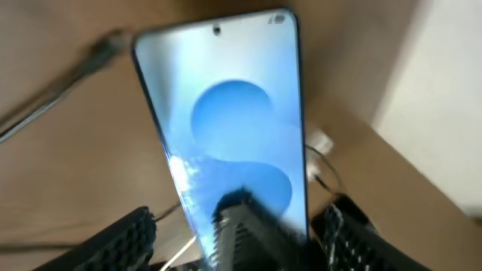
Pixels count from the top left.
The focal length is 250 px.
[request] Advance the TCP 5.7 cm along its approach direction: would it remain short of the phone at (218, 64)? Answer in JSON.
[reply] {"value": false}
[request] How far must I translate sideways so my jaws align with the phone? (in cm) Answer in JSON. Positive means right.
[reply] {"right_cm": -0.9}
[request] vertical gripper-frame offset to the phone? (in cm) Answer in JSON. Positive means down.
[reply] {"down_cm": -5.4}
